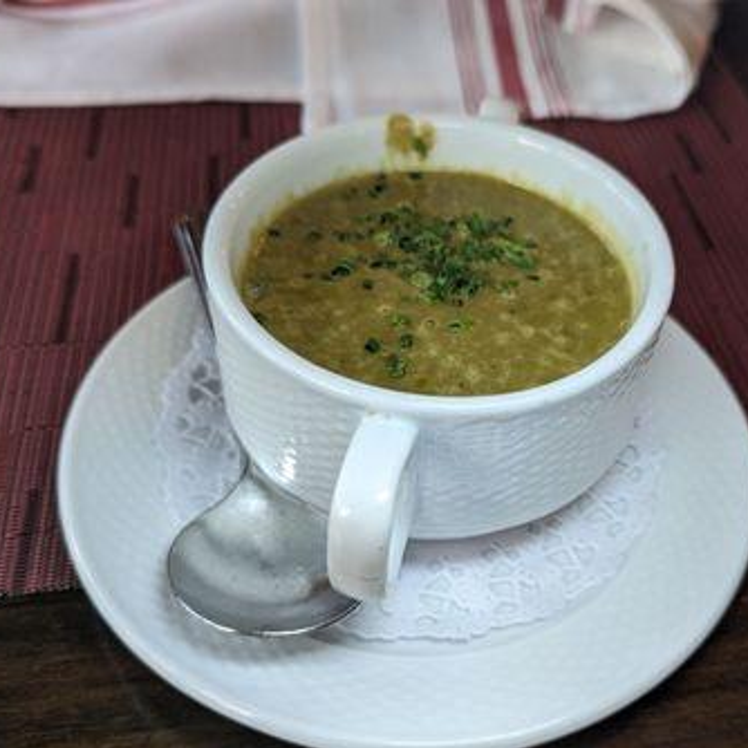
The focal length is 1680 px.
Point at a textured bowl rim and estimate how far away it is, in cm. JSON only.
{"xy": [440, 404], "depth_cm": 36.0}
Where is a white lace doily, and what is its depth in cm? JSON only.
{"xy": [428, 567], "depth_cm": 39.7}
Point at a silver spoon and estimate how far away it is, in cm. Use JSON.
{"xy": [251, 543], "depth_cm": 38.7}
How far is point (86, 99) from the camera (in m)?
0.55
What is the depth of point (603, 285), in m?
0.43
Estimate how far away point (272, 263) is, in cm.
42.7
